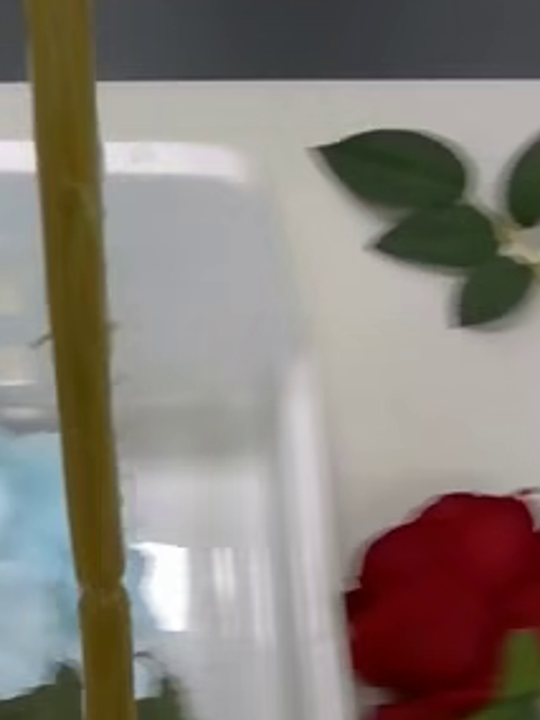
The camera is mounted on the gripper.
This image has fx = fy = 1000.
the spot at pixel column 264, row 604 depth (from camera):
0.351 m
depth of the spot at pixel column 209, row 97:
0.511 m
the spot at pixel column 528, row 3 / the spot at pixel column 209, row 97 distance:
1.553 m
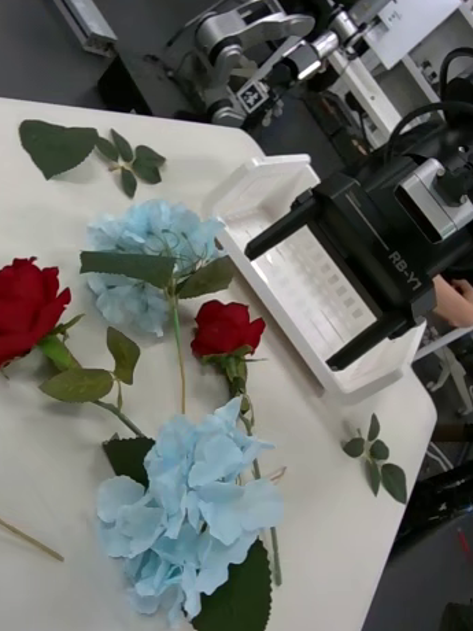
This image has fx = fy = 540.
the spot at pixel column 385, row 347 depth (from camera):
0.904 m
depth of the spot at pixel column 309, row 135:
4.220 m
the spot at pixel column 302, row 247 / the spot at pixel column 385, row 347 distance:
0.232 m
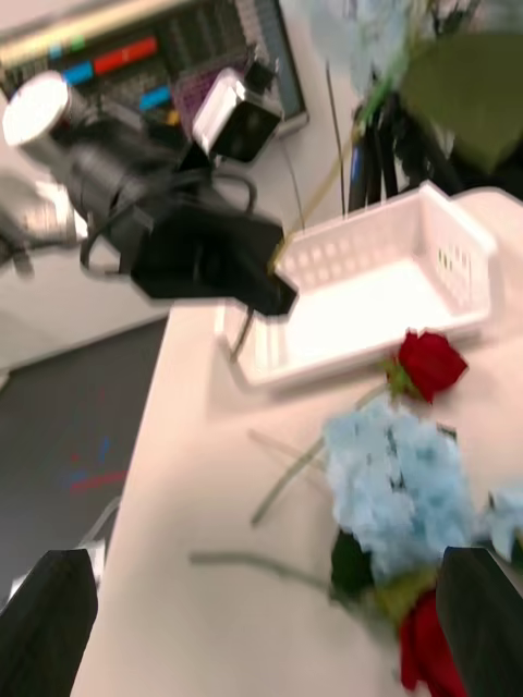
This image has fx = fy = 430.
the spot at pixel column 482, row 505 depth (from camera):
0.394 m
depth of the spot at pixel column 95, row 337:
2.801 m
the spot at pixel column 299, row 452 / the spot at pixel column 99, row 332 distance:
2.513 m
